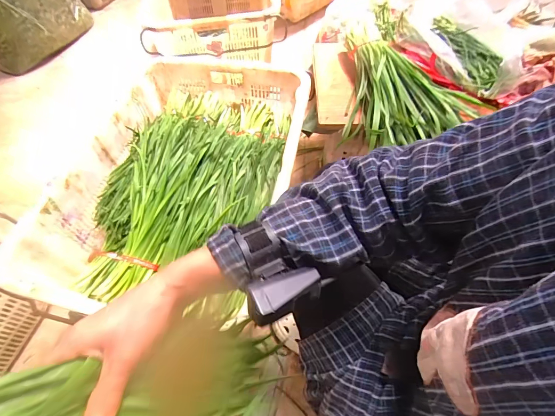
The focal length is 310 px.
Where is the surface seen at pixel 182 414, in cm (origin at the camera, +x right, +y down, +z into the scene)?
(-8.4, 17.9, 26.9)

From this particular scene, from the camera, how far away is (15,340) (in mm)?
693

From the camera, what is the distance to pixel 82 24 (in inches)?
65.94

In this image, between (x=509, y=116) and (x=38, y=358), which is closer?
(x=509, y=116)

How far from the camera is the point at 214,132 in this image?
0.740 meters

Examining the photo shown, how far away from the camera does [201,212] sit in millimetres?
642

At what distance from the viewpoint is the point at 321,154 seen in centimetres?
109.8

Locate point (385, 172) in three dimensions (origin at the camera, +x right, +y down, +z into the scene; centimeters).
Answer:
(10.1, -3.4, 29.5)

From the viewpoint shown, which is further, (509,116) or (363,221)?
(363,221)

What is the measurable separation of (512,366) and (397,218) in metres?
0.140

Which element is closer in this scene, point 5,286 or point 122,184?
point 5,286

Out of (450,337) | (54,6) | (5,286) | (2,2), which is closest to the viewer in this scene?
(450,337)

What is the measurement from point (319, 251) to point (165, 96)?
0.830 m

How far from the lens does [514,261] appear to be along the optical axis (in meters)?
0.212

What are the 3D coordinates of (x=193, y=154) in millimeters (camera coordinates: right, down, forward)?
(-196, -125, 700)

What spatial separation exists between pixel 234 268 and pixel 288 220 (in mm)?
70

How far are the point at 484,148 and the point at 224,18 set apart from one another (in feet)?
3.296

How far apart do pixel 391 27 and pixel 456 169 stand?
113.7 cm

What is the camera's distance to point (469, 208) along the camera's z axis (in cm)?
24.6

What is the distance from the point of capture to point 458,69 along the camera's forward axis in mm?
774

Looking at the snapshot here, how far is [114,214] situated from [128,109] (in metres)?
0.276

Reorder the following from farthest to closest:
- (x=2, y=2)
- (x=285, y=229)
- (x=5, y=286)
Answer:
(x=2, y=2) → (x=5, y=286) → (x=285, y=229)

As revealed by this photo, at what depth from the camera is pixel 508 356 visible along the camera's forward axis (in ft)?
0.550
